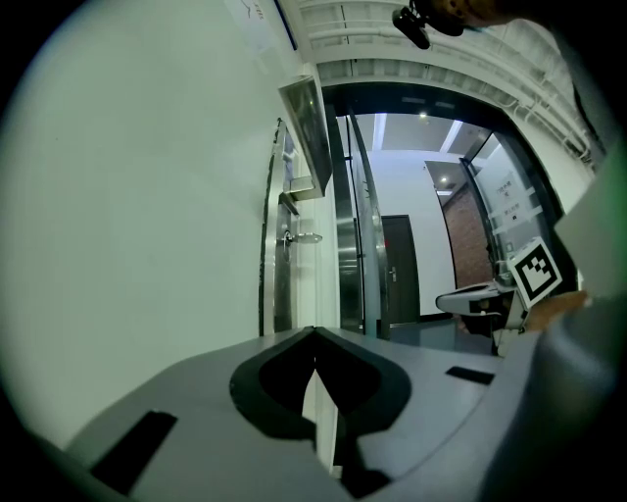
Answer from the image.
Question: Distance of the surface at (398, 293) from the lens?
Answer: 2.74 meters.

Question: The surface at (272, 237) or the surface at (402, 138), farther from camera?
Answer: The surface at (402, 138).

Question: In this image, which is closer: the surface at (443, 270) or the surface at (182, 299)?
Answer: The surface at (182, 299).

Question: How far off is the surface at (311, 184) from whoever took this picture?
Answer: 0.18 meters.

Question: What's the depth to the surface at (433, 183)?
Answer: 2.96 meters.

